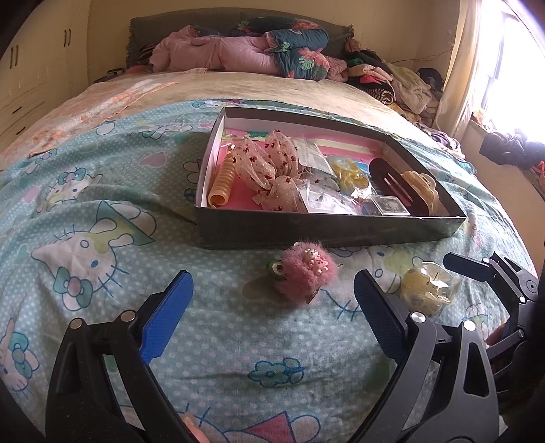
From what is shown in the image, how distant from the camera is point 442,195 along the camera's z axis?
22.0cm

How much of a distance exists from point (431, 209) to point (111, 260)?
333 mm

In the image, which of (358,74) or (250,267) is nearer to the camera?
(250,267)

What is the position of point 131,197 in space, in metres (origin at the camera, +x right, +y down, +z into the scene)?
(-0.129, -0.018, 0.160)

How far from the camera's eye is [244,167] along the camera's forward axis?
0.546 feet

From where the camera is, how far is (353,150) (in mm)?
321

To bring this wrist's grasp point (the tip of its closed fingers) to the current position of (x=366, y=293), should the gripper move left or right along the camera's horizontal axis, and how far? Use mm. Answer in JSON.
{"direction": "right", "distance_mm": 48}

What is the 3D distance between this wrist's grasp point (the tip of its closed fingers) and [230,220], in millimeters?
41

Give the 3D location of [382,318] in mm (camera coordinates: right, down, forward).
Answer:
(48, 44, 74)

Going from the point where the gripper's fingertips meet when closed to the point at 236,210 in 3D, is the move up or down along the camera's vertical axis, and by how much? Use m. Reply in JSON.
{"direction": "up", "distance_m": 0.039}

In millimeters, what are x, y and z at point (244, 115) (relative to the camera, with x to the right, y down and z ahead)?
(-42, -155, 292)

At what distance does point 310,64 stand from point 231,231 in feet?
3.973

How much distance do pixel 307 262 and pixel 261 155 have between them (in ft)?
0.363

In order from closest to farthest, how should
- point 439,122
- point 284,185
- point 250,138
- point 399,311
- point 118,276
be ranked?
point 399,311, point 118,276, point 284,185, point 250,138, point 439,122

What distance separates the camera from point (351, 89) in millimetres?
1096

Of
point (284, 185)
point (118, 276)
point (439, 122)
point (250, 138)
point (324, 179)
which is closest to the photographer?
point (118, 276)

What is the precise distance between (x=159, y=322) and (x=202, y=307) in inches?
1.86

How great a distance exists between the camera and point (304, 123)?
31.2 cm

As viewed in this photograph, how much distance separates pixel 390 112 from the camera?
0.806 meters

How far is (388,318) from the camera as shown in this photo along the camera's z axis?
0.227 feet

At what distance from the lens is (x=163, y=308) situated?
7.3 centimetres

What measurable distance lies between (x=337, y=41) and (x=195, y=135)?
2.040 m

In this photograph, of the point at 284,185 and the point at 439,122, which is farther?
the point at 439,122

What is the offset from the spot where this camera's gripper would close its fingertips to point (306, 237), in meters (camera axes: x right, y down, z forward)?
(0.025, -0.020, 0.018)

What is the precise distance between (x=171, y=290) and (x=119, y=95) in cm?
69.2

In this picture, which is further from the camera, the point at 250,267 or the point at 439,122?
the point at 439,122

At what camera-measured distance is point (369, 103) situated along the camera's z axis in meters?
0.843
